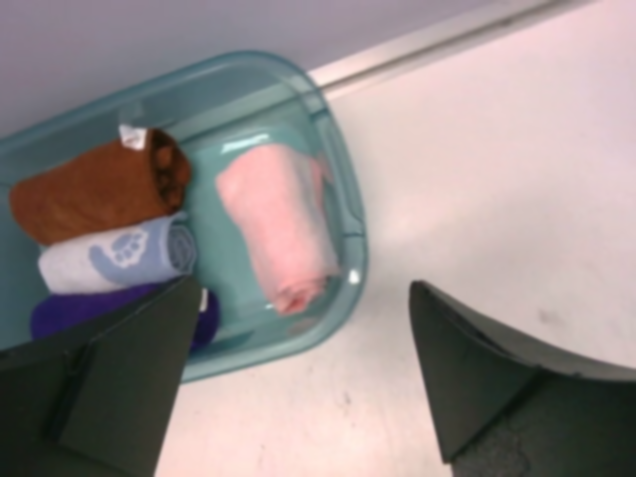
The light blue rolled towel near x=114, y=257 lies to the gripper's left.
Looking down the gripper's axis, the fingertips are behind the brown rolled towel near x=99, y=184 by 0.17 metres.
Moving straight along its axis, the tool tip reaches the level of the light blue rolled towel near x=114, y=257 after 0.12 metres.
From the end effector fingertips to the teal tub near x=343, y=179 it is 0.17 metres.
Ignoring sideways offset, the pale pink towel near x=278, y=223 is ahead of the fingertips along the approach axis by 0.13 metres.
